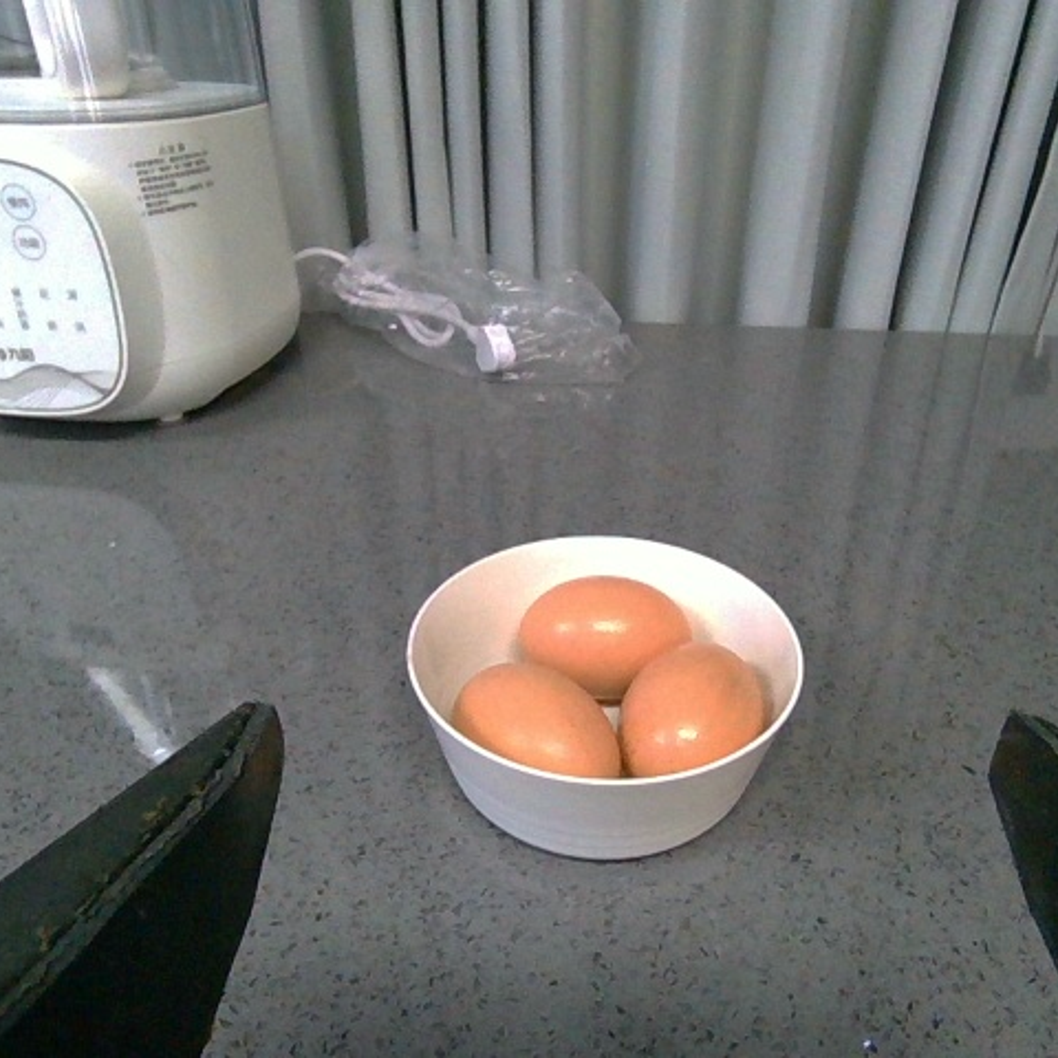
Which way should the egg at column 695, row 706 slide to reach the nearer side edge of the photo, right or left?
right
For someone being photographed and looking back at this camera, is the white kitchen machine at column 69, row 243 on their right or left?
right
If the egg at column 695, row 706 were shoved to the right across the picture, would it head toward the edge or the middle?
the edge
